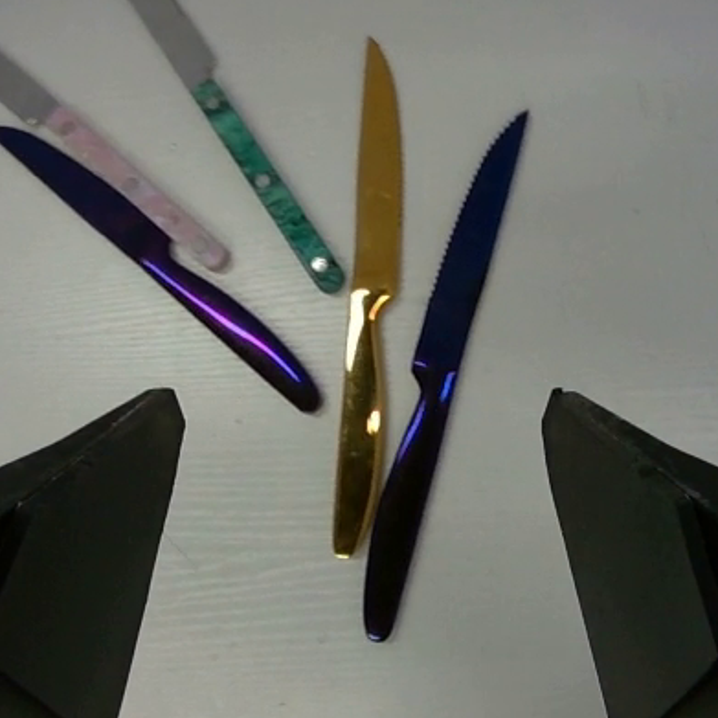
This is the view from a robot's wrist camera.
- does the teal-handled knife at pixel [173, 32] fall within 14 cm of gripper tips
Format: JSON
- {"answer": false}
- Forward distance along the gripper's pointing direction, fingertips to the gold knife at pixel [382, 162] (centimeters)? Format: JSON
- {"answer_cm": 16}
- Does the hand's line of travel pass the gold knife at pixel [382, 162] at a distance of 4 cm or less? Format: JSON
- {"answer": false}
